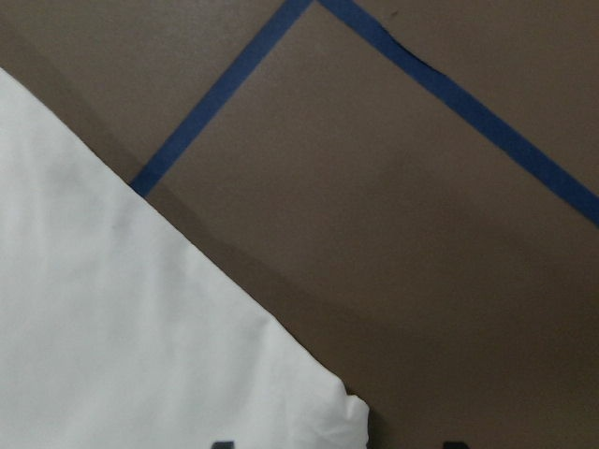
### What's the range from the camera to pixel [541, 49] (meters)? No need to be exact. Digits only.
0.18

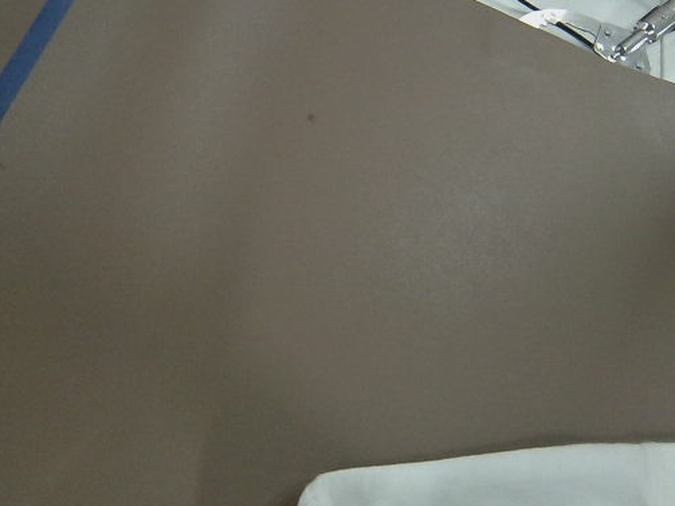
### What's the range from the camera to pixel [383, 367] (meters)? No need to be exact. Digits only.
0.25

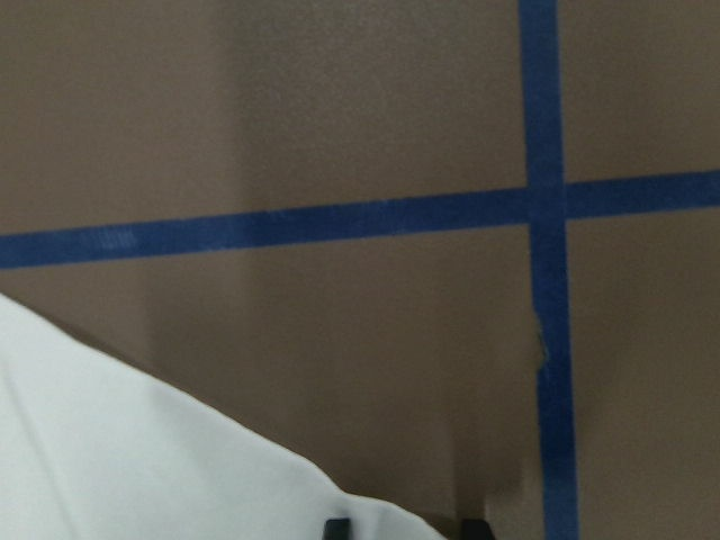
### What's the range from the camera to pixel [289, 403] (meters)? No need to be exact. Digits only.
0.15

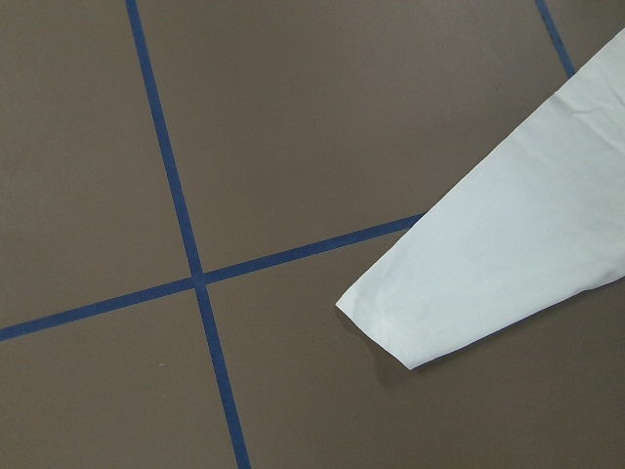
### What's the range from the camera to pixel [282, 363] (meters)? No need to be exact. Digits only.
0.38

